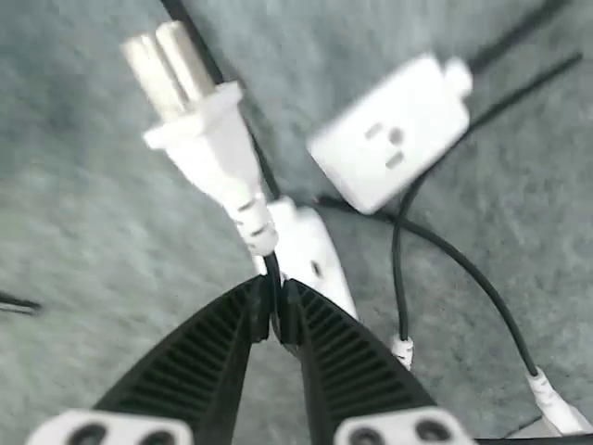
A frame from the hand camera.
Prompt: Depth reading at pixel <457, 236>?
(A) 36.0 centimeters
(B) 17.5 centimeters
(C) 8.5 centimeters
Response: (B) 17.5 centimeters

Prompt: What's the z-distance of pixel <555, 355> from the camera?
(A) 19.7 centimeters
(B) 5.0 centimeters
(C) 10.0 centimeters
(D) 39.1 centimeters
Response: (A) 19.7 centimeters

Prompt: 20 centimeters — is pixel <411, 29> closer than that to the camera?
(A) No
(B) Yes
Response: (B) Yes

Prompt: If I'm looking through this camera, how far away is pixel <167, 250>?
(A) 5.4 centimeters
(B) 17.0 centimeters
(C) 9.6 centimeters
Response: (B) 17.0 centimeters

